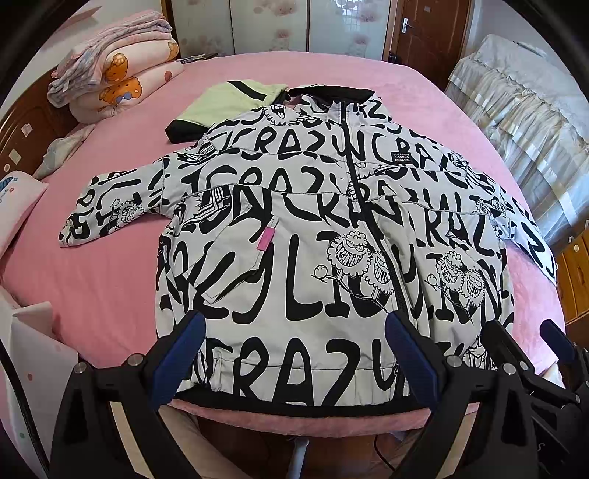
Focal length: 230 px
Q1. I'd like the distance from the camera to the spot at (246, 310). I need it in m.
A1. about 0.272 meters

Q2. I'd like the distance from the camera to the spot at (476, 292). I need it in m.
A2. about 0.250 meters

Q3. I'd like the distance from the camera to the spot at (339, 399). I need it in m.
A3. about 0.219 meters

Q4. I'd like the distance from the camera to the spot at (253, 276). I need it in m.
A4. about 0.294 meters

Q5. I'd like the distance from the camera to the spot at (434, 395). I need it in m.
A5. about 0.054 meters

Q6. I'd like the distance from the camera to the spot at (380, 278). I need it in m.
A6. about 0.266 meters

